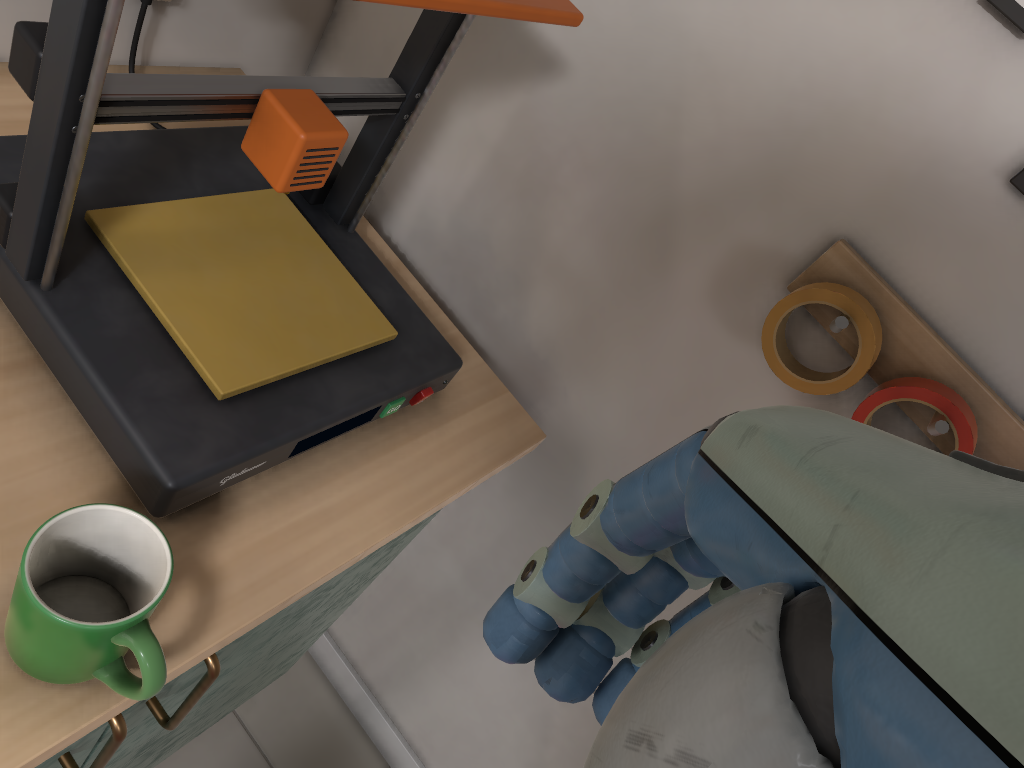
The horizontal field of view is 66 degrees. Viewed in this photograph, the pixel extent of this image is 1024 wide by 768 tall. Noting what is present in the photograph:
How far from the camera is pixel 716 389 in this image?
88.0 cm

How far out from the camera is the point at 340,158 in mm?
1110

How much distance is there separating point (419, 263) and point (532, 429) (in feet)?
1.071

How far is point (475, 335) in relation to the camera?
106.1cm

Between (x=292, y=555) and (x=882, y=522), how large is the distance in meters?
0.614

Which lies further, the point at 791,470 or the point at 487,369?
the point at 487,369

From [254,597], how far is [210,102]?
0.368 metres

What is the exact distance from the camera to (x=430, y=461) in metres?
0.777

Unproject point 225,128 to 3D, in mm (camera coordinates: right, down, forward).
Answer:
(-302, -270, 831)

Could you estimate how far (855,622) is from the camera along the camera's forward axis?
66mm

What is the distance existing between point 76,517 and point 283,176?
288mm

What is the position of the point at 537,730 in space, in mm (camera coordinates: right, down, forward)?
(40, 537, 1220)

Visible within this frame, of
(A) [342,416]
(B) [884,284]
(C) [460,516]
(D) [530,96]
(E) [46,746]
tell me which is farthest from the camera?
(C) [460,516]

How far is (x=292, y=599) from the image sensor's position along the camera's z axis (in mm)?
625

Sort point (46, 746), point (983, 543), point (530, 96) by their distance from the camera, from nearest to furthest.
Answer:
point (983, 543) → point (46, 746) → point (530, 96)

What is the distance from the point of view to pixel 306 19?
3.359 feet

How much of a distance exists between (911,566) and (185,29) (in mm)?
1032

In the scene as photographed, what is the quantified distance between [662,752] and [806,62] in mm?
783

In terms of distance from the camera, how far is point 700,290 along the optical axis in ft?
2.813

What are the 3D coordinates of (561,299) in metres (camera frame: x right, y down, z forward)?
(0.061, -0.104, 0.965)

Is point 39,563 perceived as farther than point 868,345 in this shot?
No

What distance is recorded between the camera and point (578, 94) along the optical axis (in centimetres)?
87.4
